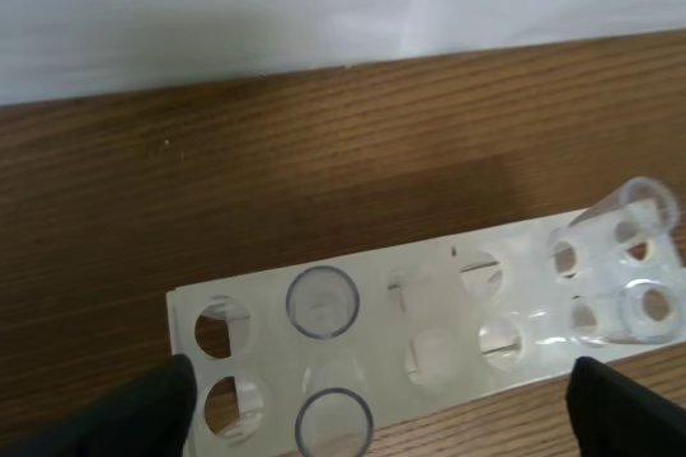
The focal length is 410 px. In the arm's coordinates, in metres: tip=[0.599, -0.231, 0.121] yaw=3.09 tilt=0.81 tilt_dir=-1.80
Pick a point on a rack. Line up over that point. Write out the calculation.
Rack: pixel (426, 335)
Spot straight below the gripper: (364, 377)
Offset right in the picture ≈ 0.019 m
Offset up in the picture ≈ 0.014 m
Picture right, in the arm's axes = (cos(yaw), sin(yaw)) = (cos(3.09), sin(3.09)) = (-0.999, 0.052)
Picture up, in the arm's axes = (-sin(yaw), cos(yaw)) = (-0.052, -0.999)
Move = offset right * picture right + offset up * picture up = 0.019 * (-0.999, 0.052) + 0.014 * (-0.052, -0.999) = (-0.020, -0.013) m
New position = tip + move = (0.599, -0.231) + (-0.020, -0.013) = (0.579, -0.244) m
Distance to move = sqrt((-0.020)^2 + (-0.013)^2) = 0.024 m
Lined up already (within 0.02 m)? 0.024 >= 0.02, so no
